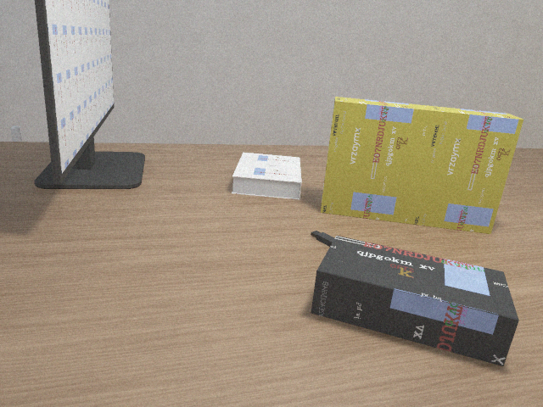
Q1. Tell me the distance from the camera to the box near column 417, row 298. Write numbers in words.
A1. Thirty-nine centimetres.

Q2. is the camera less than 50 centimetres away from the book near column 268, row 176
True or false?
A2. False.

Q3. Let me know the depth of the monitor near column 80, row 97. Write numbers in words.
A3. Sixty-three centimetres.

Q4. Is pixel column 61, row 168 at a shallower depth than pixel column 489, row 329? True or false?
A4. False.

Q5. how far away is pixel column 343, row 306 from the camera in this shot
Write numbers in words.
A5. Forty-two centimetres.

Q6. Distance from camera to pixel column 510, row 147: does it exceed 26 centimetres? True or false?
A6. True.

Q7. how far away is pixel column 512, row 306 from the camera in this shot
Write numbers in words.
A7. Thirty-eight centimetres.

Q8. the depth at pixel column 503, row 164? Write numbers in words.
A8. Sixty-three centimetres.

